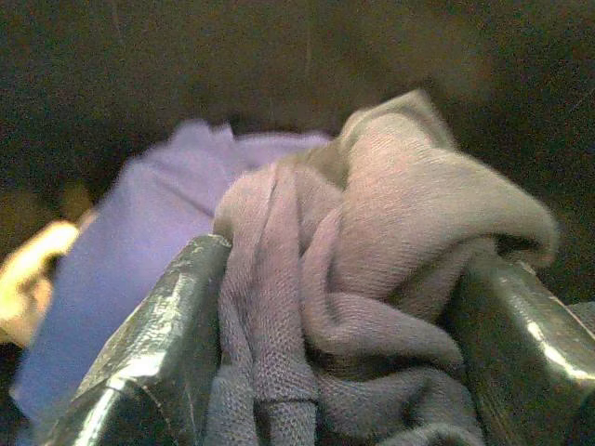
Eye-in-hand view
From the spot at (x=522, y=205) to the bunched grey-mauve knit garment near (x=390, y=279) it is 36 millimeters.
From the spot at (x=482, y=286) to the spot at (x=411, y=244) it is 17 millimeters.
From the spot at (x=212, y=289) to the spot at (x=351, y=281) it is 28 millimeters.
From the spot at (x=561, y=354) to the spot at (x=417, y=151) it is 53 millimeters.
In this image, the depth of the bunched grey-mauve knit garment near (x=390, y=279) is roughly 78 millimeters.
